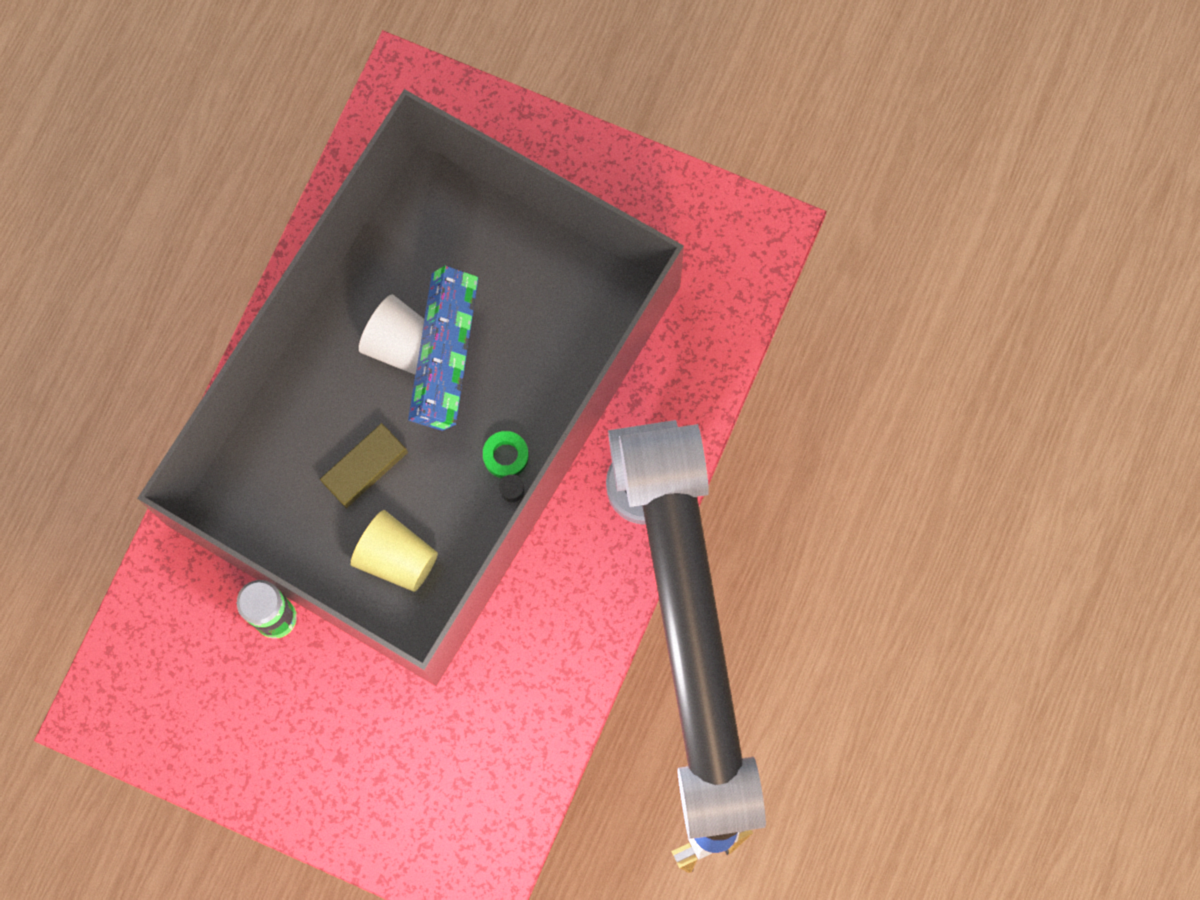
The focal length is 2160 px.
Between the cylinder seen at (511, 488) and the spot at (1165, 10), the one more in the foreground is the cylinder seen at (511, 488).
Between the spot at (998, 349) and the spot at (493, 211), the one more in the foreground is the spot at (493, 211).
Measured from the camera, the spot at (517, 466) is 8.9 ft away.
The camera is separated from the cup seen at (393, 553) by 8.7 ft.
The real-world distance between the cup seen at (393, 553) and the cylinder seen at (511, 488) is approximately 0.6 ft.
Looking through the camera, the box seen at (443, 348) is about 8.7 ft away.
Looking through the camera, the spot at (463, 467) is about 9.0 ft away.
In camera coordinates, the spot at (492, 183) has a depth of 9.2 ft.
